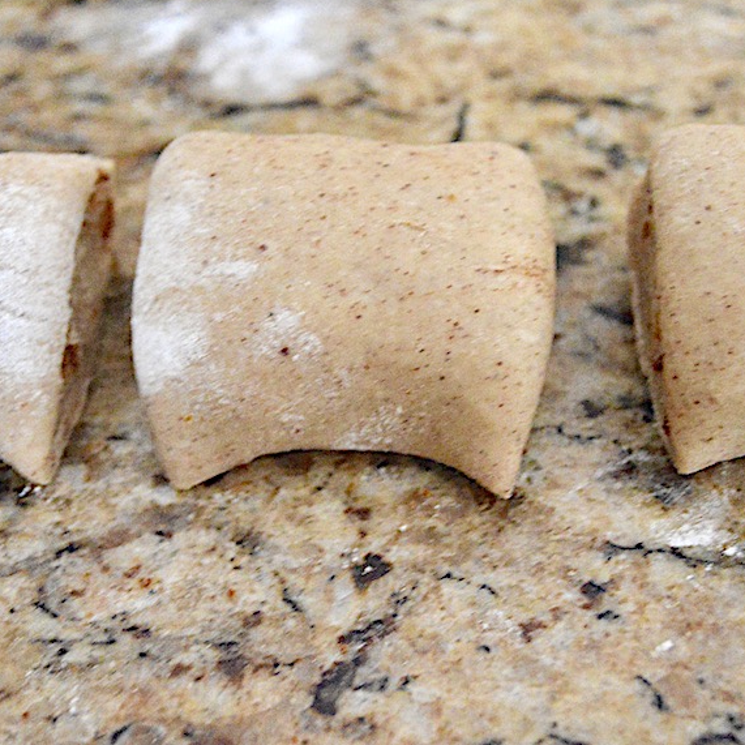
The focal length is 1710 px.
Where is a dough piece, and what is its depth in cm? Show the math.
Pixel: (342, 302)
Edges: (133, 298), (551, 305)
Size in pixels = sqrt((551 - 133)^2 + (305 - 298)^2) = 418 px
Actual size ≈ 6.0 cm
Depth = focal length * actual size / size in pixels = 1710 * 6.0 / 418 = 24.5 cm
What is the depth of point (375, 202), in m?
0.250
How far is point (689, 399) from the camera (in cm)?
24.6
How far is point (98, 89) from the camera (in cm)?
31.0
